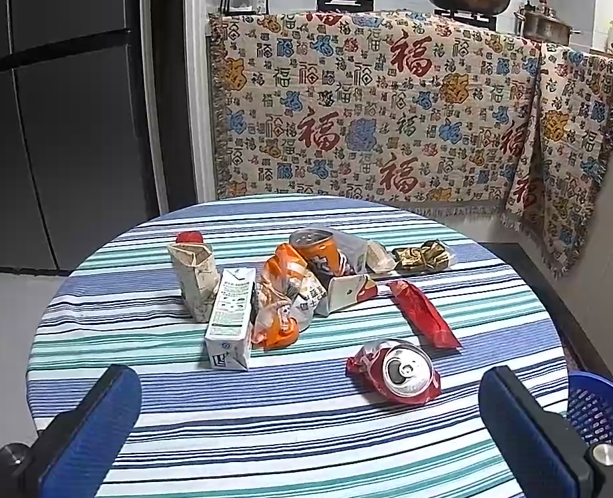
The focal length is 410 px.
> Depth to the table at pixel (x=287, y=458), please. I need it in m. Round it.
The depth is 0.30 m.
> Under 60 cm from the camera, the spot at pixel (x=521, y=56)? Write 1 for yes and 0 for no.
0
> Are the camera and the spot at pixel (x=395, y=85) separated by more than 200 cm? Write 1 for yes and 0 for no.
0
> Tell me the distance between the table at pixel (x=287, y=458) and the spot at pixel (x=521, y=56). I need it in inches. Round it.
Close to 47 in.
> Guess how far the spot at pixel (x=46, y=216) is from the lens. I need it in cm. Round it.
Its depth is about 110 cm.
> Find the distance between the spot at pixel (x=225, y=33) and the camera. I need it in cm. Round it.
Looks like 94 cm.
